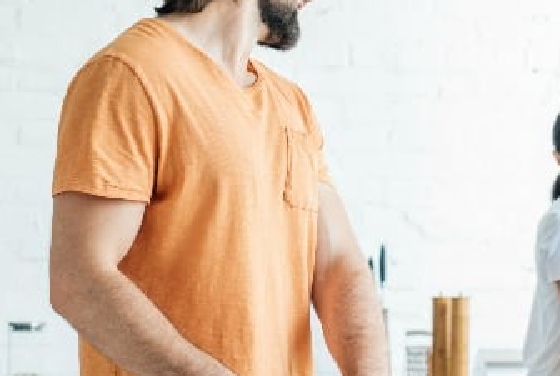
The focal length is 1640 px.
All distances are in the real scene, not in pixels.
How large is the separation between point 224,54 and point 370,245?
7.55 ft

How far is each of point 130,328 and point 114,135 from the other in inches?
9.5

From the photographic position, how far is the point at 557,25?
4578mm

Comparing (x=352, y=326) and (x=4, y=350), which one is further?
(x=4, y=350)

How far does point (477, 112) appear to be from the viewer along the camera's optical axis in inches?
179

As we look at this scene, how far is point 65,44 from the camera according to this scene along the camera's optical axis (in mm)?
4466

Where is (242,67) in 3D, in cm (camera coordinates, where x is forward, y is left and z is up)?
(224, 5, 17)

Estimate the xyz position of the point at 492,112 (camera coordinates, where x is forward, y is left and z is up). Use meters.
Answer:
(4.55, -0.59, 0.21)

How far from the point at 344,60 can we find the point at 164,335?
8.61ft

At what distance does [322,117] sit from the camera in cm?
449

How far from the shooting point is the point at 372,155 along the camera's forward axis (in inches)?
177

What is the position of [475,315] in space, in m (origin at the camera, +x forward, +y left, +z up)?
(4.50, -0.54, -0.35)

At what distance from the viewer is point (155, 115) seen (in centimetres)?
206

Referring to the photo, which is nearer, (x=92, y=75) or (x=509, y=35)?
(x=92, y=75)

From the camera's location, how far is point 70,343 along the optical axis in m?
4.42

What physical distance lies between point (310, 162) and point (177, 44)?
0.83ft

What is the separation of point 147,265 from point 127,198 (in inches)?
4.6

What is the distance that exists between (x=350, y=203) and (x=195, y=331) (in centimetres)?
243

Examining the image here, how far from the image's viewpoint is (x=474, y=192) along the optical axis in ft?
14.8

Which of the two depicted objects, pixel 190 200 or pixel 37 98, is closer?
pixel 190 200

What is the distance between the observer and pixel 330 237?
90.5 inches
